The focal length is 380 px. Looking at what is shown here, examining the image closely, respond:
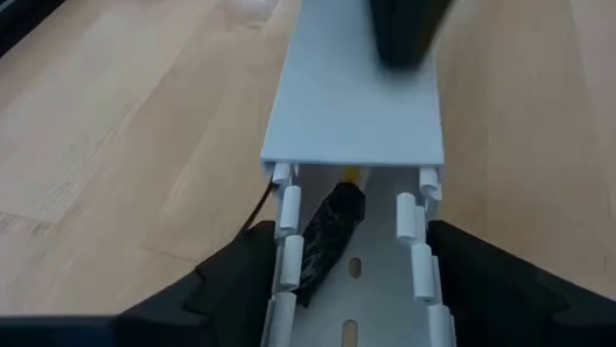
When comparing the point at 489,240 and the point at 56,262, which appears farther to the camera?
the point at 56,262

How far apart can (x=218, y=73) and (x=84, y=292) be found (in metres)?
0.127

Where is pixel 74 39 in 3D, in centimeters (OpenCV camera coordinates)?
(-15.6, -8.9, 25.5)

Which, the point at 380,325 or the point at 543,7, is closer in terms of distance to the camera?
the point at 380,325

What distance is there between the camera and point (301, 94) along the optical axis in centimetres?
11.7

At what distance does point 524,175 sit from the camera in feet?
0.489

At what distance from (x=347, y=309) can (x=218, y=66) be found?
0.155 m

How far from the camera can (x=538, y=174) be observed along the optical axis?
0.486 ft

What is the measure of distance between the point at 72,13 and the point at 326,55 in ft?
0.798

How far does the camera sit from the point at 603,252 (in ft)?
0.415

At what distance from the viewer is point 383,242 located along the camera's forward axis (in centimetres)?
13.5

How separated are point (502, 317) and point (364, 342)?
0.191 feet

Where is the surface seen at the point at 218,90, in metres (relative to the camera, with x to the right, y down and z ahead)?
(-0.048, -0.044, 0.204)

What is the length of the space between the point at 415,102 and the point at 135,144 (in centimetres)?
14.1

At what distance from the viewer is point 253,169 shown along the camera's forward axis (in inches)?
6.68

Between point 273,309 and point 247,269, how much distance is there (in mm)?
16

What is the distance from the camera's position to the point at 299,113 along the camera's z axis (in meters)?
0.112

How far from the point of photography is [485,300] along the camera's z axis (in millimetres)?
75

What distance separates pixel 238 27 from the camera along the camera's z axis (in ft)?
0.780

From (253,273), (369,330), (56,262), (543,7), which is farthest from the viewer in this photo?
(543,7)

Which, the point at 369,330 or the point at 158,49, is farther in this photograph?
the point at 158,49

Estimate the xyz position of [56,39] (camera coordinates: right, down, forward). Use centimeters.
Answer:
(-16.9, -9.0, 25.8)

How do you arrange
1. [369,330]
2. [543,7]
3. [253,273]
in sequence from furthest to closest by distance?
[543,7] > [369,330] > [253,273]
